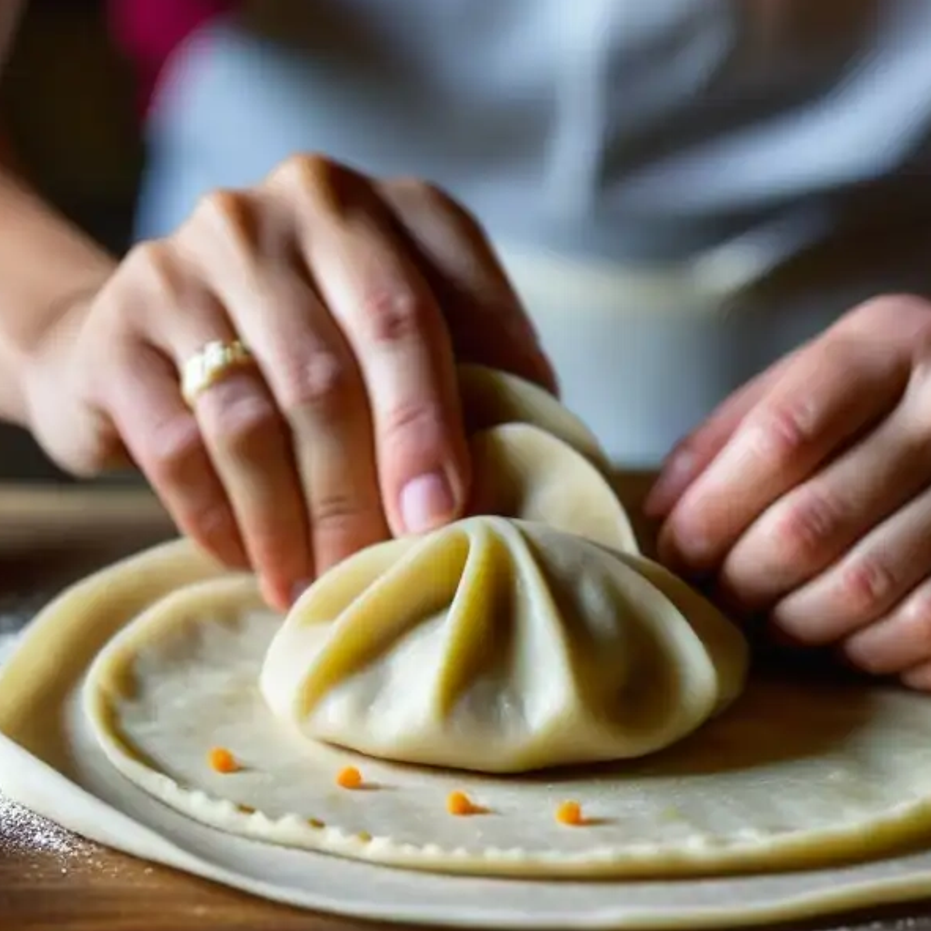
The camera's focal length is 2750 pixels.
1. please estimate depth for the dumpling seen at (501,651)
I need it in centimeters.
From where the picture was taken, the dumpling seen at (501,651) is about 63.7 cm away.
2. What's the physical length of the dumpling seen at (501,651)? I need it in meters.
The length of the dumpling seen at (501,651) is about 0.111 m.
